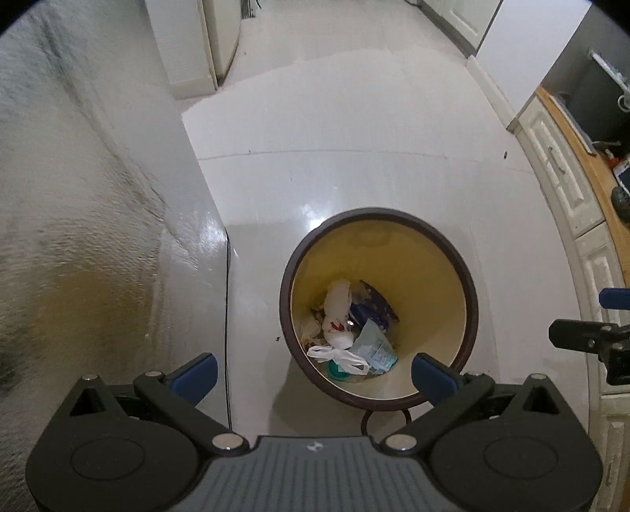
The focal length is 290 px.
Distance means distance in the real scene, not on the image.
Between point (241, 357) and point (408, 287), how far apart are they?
1.114 feet

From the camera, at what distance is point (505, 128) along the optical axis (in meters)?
0.824

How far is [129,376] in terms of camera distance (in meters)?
0.165

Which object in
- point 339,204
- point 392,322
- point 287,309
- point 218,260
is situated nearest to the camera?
point 287,309

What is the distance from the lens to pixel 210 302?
423 mm

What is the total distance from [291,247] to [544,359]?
28.14 inches

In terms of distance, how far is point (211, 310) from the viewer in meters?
0.430

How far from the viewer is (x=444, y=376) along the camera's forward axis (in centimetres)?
10.2

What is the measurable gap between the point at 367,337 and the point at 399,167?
1.539 ft

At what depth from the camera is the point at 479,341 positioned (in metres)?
0.590

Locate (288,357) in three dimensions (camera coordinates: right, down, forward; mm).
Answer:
(-50, 135, 558)

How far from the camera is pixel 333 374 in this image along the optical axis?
0.537 metres

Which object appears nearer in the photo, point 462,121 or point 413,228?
point 413,228

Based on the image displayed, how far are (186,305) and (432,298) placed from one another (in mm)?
345

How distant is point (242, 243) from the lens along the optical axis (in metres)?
0.618

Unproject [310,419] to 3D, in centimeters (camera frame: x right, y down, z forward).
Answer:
(-0.8, 25.3, 52.7)

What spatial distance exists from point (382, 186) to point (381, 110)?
1.022ft

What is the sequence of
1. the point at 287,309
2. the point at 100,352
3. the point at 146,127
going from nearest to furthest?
the point at 100,352 < the point at 146,127 < the point at 287,309

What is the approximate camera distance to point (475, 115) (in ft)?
2.704

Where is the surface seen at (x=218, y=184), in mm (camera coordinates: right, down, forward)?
(-234, -253, 660)

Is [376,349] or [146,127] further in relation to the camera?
[376,349]

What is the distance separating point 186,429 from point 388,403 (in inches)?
10.98

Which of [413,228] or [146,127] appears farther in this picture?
[413,228]
